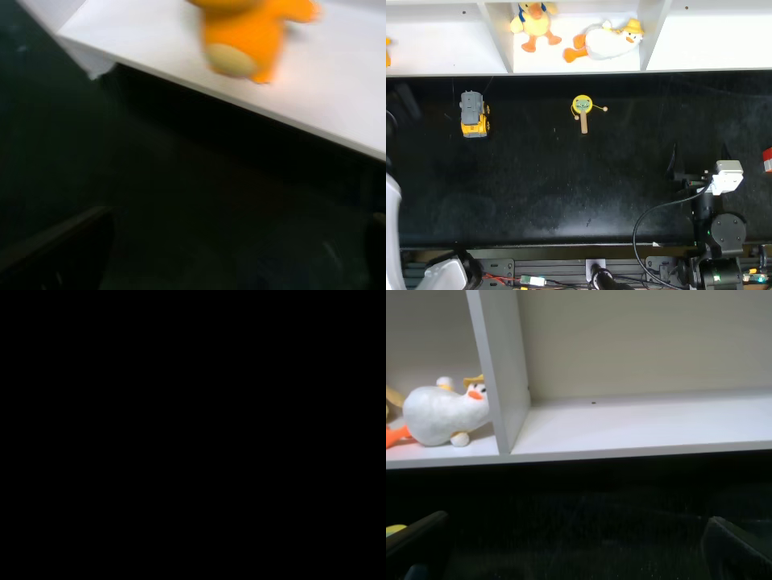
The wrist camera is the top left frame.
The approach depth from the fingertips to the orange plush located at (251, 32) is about 12cm.
